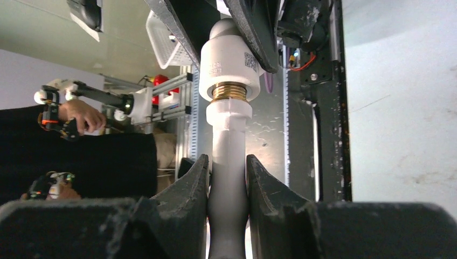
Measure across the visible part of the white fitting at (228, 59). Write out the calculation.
True span ≈ 3.4 cm
Opposite edges: (201, 58), (258, 62)
Span in the image = √((258 - 201)² + (62 - 58)²) = 57 px
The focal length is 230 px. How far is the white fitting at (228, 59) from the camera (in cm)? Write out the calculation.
Depth = focal length · true span / span in the image = 230 · 3.4 / 57 = 13.7 cm
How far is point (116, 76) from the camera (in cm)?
210.8
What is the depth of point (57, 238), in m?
0.031
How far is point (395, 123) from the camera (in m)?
0.403
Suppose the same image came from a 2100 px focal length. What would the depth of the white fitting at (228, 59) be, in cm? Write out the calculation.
Depth = focal length · true span / span in the image = 2100 · 3.4 / 57 = 125.3 cm
